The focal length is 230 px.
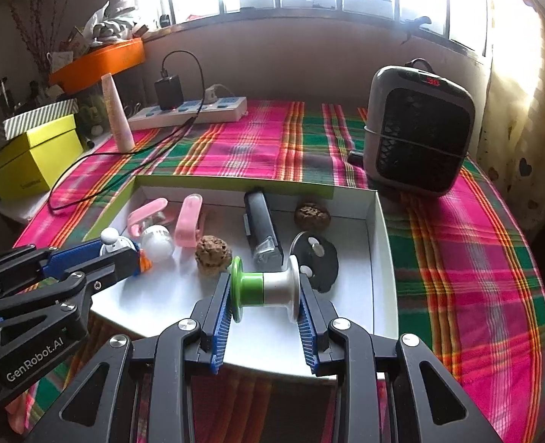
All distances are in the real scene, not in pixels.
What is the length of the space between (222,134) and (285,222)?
210 millimetres

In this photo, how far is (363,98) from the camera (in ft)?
1.54

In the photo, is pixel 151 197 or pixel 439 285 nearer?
pixel 439 285

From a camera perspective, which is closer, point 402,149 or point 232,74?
point 402,149

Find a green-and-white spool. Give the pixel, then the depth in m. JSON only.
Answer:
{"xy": [264, 289], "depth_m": 0.100}

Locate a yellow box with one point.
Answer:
(35,156)

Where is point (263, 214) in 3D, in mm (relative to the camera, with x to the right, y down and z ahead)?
(-7, -5, 177)

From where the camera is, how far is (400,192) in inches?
9.23

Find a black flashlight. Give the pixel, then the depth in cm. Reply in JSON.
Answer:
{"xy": [260, 221], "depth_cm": 17.4}

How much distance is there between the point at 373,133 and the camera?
208 millimetres

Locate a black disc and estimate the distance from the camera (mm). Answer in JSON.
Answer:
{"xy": [316, 261], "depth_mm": 159}

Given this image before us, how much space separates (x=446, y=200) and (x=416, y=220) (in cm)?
7.6

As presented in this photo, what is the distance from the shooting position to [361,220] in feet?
0.68

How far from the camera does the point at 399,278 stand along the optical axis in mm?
165

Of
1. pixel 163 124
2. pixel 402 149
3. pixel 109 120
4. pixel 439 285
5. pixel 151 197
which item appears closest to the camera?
pixel 439 285

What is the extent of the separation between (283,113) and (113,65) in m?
0.41

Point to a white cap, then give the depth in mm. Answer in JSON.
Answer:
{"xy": [157, 247], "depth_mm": 170}

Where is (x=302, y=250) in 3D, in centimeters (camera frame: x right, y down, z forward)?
(2.1, 2.0, 16.1)

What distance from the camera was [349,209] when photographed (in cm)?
20.0

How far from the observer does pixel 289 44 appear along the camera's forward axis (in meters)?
0.42

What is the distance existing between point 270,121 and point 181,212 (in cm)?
25.9

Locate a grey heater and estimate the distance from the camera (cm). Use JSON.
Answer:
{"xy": [418, 129], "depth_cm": 17.9}

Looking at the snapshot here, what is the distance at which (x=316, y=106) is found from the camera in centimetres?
43.1
